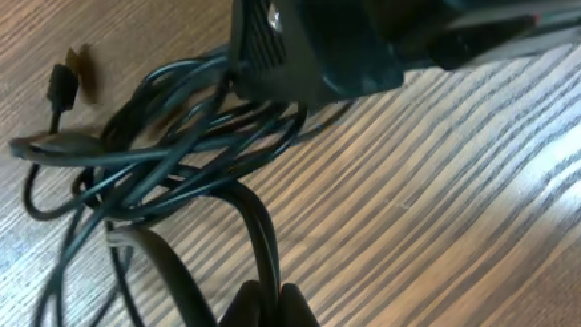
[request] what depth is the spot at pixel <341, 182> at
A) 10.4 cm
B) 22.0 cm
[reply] B)
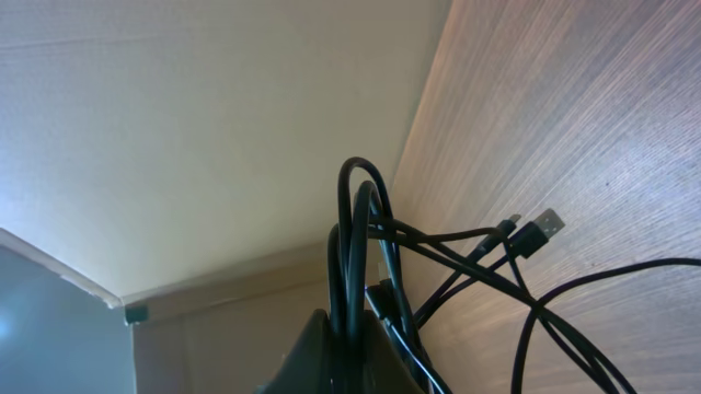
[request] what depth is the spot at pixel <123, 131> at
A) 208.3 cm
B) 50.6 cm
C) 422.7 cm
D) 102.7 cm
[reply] B)
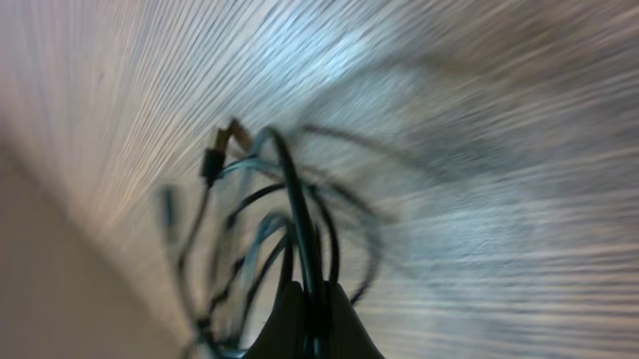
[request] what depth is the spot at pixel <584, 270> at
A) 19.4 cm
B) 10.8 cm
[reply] B)
